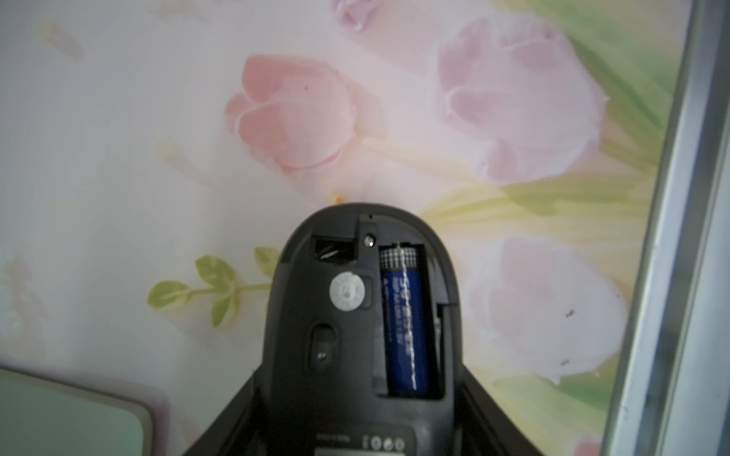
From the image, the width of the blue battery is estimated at 11 millimeters.
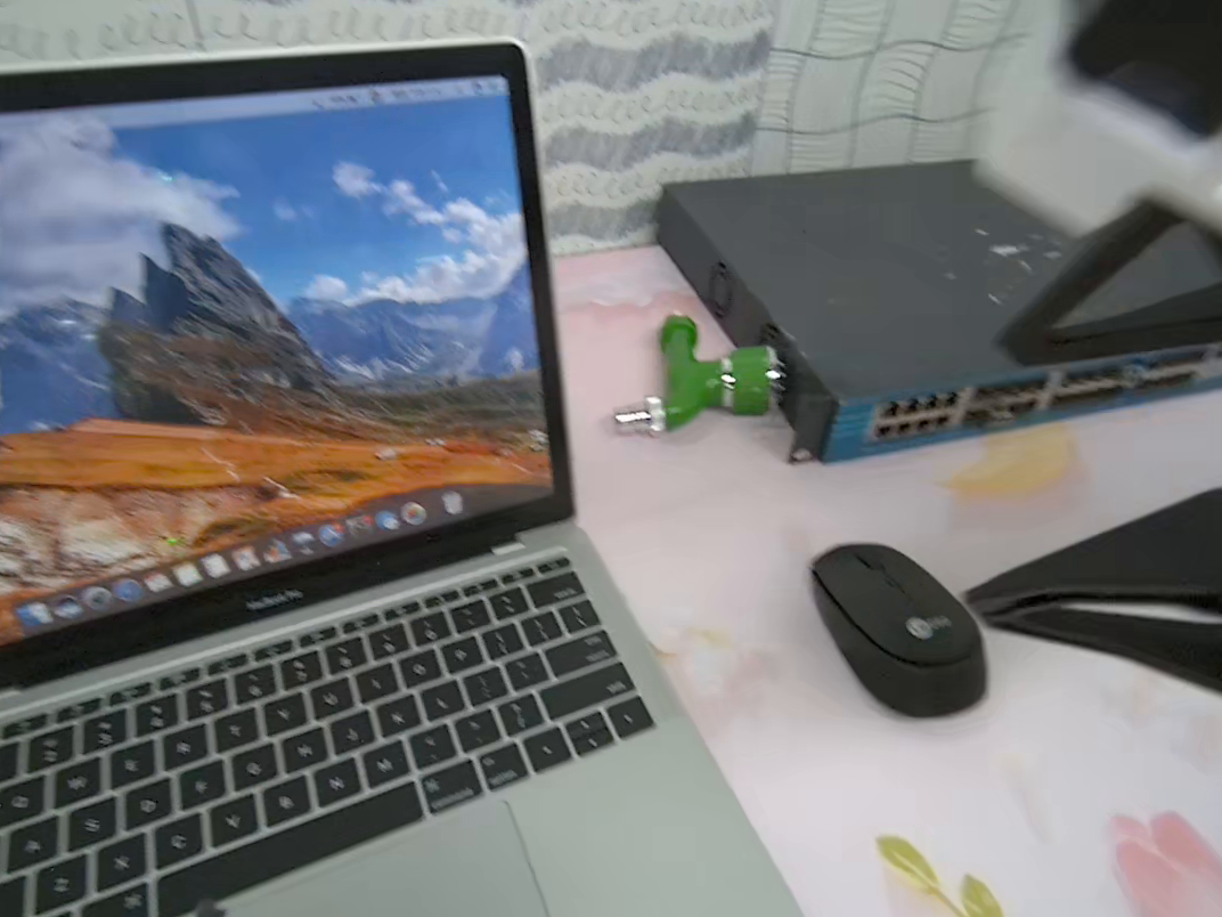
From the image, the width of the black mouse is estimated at 59 millimeters.
